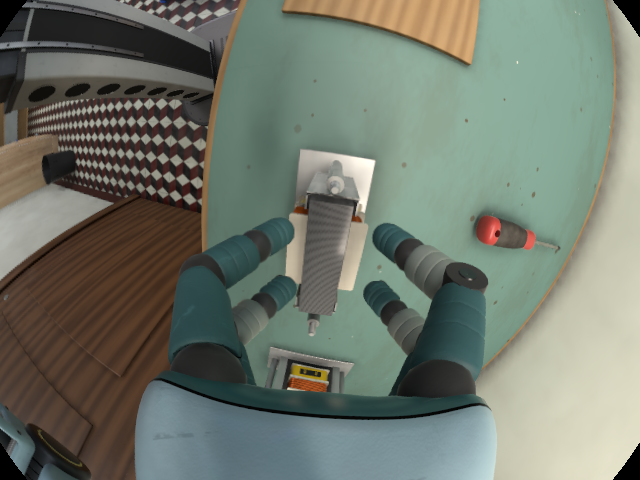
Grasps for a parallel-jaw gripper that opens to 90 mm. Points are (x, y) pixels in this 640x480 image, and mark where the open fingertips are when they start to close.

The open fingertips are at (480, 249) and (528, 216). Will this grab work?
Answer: Yes

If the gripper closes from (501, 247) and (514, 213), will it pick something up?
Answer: Yes

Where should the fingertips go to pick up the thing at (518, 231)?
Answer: [[497, 249], [511, 210]]

